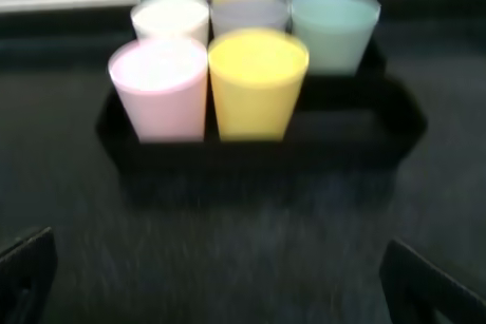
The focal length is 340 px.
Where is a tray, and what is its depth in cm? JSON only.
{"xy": [357, 126], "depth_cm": 32.1}
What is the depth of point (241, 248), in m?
0.24
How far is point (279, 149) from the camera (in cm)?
26.7
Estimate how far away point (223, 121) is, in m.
0.29
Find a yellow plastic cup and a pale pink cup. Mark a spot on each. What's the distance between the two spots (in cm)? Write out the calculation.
Yellow plastic cup: pixel (258, 57), depth ≈ 27.7 cm
Pale pink cup: pixel (160, 64), depth ≈ 28.0 cm
Difference in the image plane ≈ 8.0 cm
Depth difference = 28.0 − 27.7 = 0.3 cm
Straight-line distance = √(difference in the image plane² + depth difference²) = √(8.0² + 0.3²) = 8.0 cm
